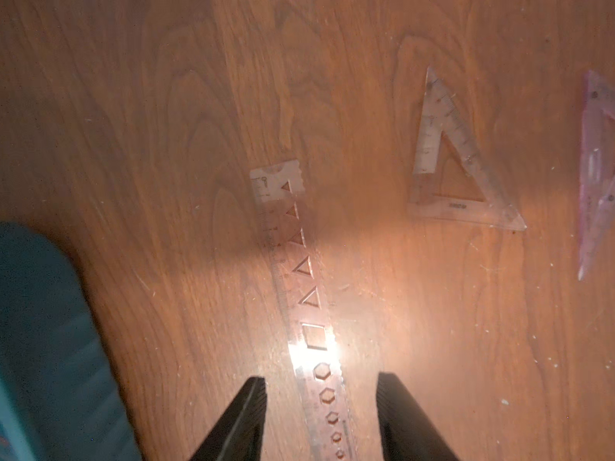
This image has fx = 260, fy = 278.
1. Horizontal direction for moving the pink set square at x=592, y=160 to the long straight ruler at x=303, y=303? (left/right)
left
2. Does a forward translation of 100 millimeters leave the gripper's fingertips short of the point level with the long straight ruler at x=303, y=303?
nope
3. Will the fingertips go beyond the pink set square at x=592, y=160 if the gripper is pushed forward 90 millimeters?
nope
